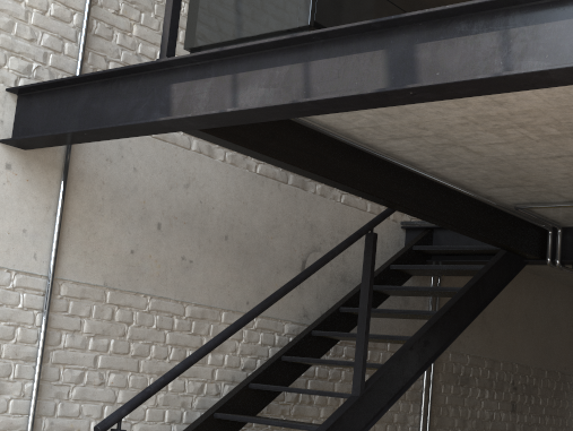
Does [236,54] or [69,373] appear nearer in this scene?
[236,54]

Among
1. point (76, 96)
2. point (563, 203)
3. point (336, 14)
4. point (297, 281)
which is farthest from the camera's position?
point (563, 203)

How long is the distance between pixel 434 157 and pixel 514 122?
0.74 metres

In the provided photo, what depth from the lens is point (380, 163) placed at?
4743 mm

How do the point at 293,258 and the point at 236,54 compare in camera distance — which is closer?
the point at 236,54

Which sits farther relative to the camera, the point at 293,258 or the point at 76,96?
the point at 293,258

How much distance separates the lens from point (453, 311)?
5.48 metres

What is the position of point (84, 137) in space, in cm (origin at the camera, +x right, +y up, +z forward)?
(-82, 32, 405)

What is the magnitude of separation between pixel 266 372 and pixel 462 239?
1885 millimetres

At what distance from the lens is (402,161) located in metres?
4.79

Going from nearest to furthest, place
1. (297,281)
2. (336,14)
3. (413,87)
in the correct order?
(413,87) → (336,14) → (297,281)

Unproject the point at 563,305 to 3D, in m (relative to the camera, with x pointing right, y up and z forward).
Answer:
(2.42, -0.79, 8.78)

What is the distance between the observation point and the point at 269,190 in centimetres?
571

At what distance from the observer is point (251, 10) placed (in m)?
3.61

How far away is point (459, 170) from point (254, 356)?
1.58 m

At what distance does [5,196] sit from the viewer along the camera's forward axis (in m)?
4.32

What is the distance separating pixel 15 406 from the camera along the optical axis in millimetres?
4327

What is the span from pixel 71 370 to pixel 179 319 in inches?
28.7

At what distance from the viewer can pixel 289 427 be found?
4669 mm

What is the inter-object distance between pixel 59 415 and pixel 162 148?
4.66ft

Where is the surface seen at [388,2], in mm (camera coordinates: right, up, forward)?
(384, 804, 3805)

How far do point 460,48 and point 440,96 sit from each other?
16 centimetres

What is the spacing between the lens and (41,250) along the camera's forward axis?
4.46 metres
